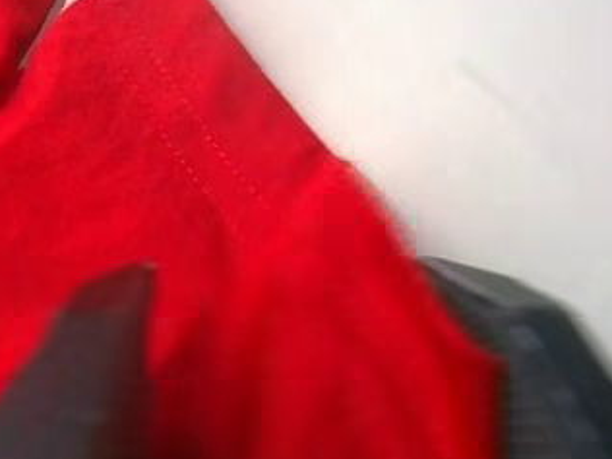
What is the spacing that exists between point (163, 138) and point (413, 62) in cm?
4.2

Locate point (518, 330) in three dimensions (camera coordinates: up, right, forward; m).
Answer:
(-0.009, 0.019, 0.073)

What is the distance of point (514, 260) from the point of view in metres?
0.102

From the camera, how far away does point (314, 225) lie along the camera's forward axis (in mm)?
98

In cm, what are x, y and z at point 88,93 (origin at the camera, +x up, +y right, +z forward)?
(2.2, -3.5, 11.9)

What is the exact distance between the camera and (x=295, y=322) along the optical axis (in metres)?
0.090

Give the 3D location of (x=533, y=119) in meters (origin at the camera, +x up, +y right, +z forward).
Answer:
(0.016, 0.032, 0.114)

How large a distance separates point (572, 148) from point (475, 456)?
5.1 centimetres

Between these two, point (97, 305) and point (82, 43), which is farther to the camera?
point (82, 43)

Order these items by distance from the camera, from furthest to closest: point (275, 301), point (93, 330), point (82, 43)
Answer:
point (82, 43)
point (275, 301)
point (93, 330)

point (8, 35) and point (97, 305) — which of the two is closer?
point (97, 305)

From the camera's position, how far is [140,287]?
0.082m

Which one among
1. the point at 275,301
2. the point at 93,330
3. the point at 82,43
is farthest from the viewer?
the point at 82,43

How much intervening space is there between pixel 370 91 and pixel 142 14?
4.0cm

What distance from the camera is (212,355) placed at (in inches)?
3.69

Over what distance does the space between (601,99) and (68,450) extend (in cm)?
8.8

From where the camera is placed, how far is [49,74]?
0.121 m

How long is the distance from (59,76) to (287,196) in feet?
0.151

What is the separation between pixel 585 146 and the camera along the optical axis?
0.360 ft

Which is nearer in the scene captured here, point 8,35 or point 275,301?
point 275,301

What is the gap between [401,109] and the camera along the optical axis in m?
0.120

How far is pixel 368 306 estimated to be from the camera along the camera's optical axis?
0.088 m
